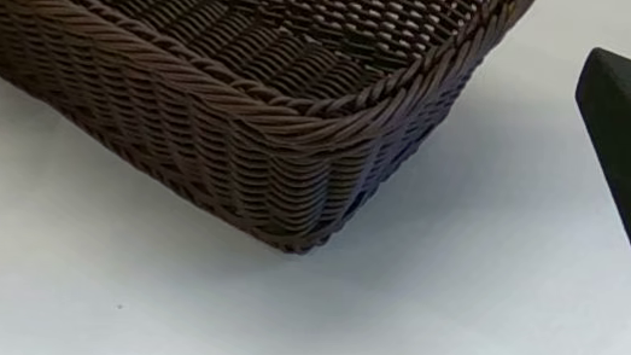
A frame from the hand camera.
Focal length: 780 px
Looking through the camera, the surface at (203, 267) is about 337 mm away.
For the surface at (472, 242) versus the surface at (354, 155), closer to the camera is the surface at (354, 155).
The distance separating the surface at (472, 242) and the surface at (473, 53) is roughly 86 mm.
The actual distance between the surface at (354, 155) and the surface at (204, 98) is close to 60 mm.
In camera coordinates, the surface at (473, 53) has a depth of 325 mm.
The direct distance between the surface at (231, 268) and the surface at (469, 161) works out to 136 mm.
